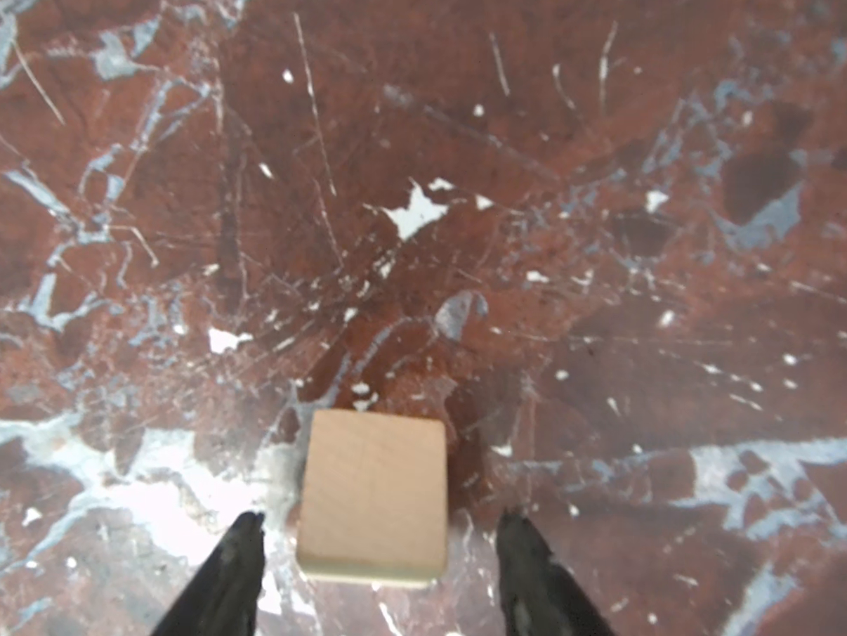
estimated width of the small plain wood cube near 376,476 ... 2.9 centimeters
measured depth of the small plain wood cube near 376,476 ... 9.8 centimeters
